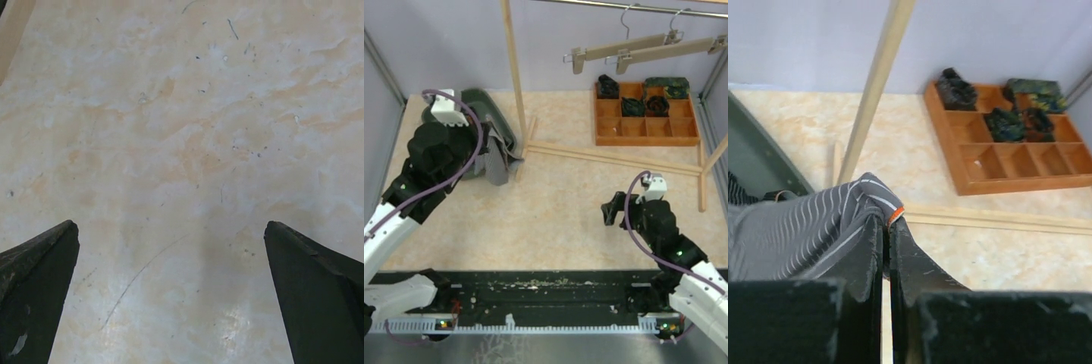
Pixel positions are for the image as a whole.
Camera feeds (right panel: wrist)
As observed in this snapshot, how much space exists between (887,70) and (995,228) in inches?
16.76

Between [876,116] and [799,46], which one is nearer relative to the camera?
[799,46]

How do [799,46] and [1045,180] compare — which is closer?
[799,46]

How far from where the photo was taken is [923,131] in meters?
0.694

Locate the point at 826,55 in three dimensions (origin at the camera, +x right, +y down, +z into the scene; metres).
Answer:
(-0.157, -0.238, 0.606)

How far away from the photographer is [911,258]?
9.5 cm

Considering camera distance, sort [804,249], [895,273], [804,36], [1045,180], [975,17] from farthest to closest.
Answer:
[1045,180]
[975,17]
[804,36]
[804,249]
[895,273]

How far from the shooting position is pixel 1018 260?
1.971 feet

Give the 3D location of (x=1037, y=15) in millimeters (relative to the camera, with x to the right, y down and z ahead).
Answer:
(254, -333, 668)

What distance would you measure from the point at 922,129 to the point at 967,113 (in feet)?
0.333

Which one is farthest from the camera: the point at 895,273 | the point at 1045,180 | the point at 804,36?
the point at 1045,180

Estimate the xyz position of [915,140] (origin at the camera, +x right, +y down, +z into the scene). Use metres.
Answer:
(0.010, -0.086, 0.674)

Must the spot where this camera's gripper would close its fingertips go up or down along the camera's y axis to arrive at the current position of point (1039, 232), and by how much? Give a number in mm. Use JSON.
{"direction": "down", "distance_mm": 78}

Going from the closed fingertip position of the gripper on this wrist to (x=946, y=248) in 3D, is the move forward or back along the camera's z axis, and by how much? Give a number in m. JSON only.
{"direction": "forward", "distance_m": 0.415}

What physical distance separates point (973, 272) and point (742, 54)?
0.549 meters

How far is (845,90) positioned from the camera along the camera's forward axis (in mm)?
686

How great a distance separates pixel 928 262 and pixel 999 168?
1.950 ft

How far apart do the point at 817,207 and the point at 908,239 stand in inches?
3.41

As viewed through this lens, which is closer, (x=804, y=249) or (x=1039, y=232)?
(x=804, y=249)

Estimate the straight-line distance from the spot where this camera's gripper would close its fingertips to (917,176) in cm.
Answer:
47.8

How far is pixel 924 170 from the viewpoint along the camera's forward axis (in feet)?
2.098

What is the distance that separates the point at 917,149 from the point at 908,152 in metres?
0.025

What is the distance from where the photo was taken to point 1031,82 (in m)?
0.799

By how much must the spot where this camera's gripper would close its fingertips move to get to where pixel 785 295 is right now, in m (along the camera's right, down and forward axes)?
(-0.002, -0.008, -0.117)

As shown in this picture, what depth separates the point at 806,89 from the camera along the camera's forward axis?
2.143ft

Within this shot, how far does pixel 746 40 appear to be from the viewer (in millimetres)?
536

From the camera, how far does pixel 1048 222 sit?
25.27 inches
